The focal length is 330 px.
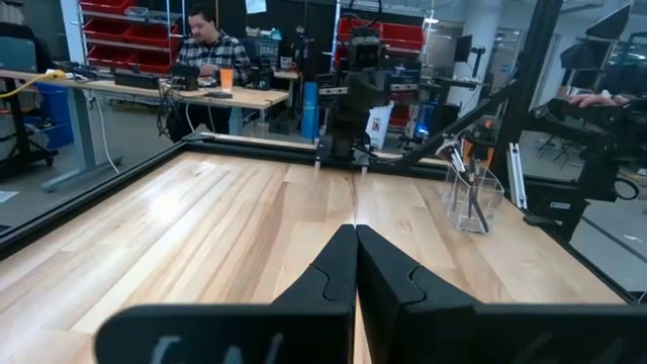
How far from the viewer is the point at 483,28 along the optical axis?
3.75 metres

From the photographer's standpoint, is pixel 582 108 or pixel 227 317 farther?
pixel 582 108

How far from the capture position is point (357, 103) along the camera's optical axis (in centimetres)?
55.4

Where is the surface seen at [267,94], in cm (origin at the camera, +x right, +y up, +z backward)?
(-40.3, 61.9, -224.1)

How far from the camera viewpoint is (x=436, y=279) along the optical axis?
0.07 m

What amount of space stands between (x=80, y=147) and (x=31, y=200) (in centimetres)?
53.0

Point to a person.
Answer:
(210, 46)

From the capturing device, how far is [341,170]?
0.74 meters

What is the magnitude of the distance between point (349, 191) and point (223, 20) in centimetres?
401.3

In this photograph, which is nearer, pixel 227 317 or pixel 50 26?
pixel 227 317

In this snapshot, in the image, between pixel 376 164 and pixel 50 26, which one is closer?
pixel 376 164

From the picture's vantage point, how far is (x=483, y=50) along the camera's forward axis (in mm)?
3804

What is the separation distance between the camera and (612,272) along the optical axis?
199.2cm

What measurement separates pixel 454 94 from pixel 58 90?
363.0 cm

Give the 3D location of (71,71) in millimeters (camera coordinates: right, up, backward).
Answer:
(-1622, 723, -2059)

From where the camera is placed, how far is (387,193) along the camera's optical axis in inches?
25.29

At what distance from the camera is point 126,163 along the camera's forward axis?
8.374 feet

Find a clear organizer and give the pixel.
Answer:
[472, 202]

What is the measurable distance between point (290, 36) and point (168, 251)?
13.021 ft
